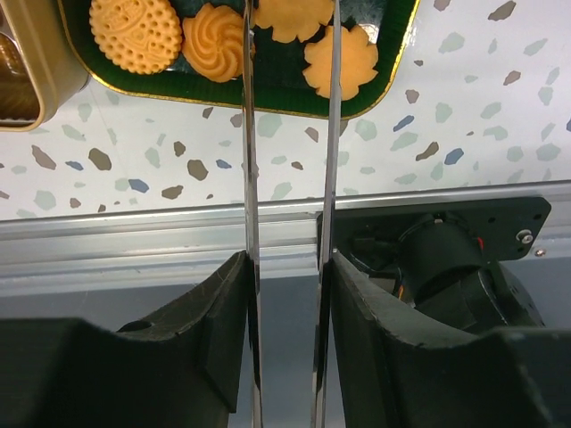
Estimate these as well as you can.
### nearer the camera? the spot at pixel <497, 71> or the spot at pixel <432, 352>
spot at pixel <432, 352>

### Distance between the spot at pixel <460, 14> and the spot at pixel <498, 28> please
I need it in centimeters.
2.7

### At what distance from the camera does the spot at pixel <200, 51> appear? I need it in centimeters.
19.8

